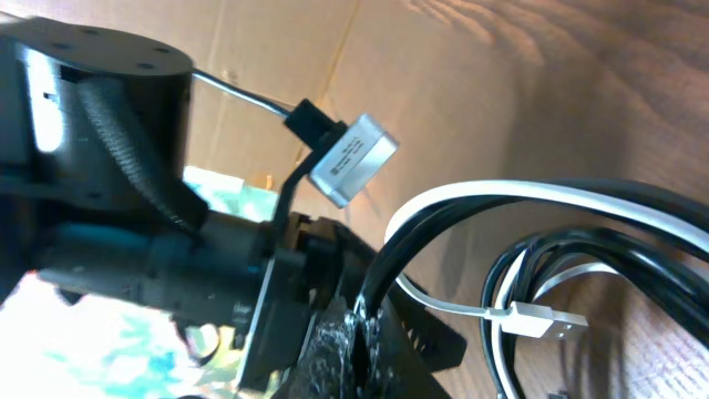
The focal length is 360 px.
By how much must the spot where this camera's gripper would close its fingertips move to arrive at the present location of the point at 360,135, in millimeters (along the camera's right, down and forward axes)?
(4, -63, 65)

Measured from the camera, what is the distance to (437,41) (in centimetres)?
32.7

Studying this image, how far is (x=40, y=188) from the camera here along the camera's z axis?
5.25 inches

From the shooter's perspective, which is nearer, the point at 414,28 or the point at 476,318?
the point at 476,318

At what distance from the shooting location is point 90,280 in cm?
15.0

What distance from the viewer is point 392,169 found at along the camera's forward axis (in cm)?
34.8

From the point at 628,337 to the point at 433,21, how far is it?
0.992 ft

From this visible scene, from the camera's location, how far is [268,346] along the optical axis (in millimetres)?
144

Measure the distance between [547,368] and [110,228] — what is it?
0.20m

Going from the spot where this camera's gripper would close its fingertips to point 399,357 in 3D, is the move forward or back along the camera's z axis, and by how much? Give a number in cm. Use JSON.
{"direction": "back", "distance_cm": 3.0}

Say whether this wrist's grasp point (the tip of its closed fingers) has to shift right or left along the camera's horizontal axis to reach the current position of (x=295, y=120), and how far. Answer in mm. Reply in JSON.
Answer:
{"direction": "left", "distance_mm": 25}

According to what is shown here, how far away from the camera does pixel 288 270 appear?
14.4 centimetres

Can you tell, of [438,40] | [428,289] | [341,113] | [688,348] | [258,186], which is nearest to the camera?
[688,348]

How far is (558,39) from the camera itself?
0.20m

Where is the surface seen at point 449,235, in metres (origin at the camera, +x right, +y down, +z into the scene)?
(0.067, 0.026, 0.246)

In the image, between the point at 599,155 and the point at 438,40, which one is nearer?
the point at 599,155

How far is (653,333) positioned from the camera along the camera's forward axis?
129mm

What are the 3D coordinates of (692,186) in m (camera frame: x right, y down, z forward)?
(0.123, -0.004, 0.128)

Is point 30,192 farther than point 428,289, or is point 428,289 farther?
point 428,289

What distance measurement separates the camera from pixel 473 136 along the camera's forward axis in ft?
0.81

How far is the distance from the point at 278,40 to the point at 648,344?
2.025 feet

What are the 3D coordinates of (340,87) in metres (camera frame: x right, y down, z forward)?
(-0.017, -0.181, 0.585)

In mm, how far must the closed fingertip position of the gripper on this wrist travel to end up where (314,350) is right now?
29

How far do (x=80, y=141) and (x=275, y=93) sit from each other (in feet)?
1.82

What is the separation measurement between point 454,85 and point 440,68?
0.116 ft

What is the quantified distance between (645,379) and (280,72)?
62.6 cm

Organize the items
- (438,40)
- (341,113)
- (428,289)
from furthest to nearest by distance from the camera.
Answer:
(341,113), (438,40), (428,289)
